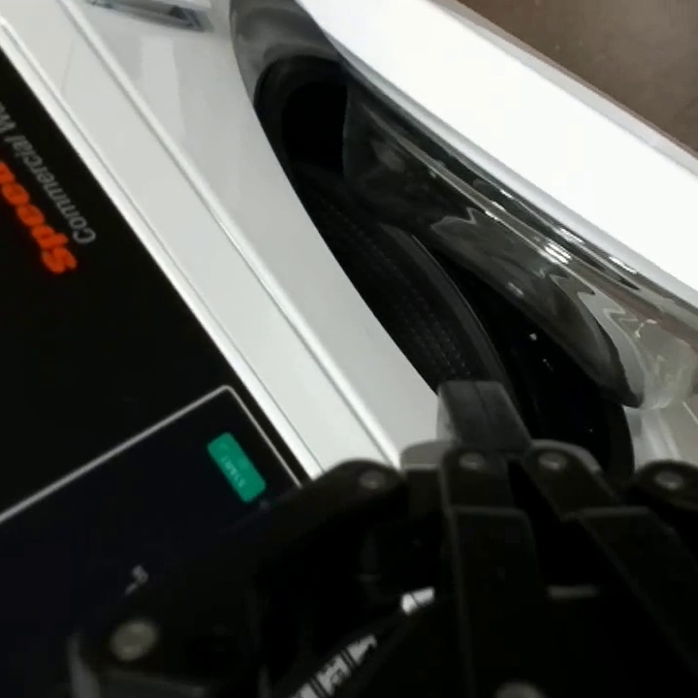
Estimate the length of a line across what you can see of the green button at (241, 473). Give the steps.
Actual size ≈ 2.4 cm
Opposite edges: (215, 438), (258, 497)
Apparent size = sqrt((258 - 215)^2 + (497 - 438)^2) = 73 px
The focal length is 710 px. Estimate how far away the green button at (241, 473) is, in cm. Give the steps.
Distance from the camera = focal length * actual size / apparent size = 710 * 2.4 / 73 = 23.3 cm
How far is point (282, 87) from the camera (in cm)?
50.1
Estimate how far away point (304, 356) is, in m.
0.286
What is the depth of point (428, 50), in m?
0.325
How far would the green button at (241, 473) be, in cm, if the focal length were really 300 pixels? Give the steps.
Distance from the camera = focal length * actual size / apparent size = 300 * 2.4 / 73 = 9.9 cm
